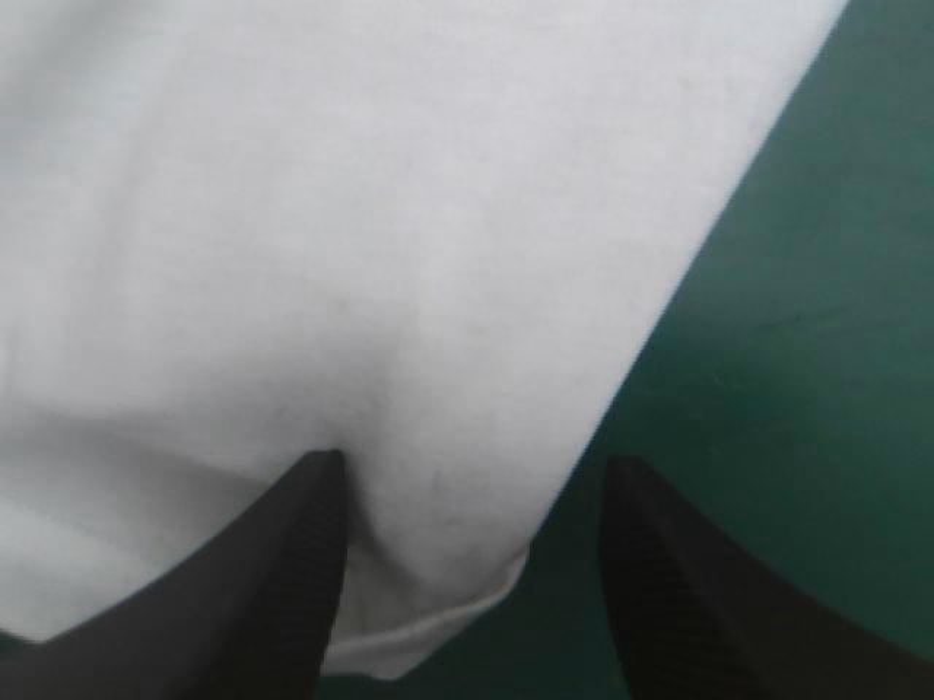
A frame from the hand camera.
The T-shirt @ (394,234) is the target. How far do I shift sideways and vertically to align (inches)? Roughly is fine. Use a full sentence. The gripper is lined up with the T-shirt once it moves 1 inch left and 2 inches up.
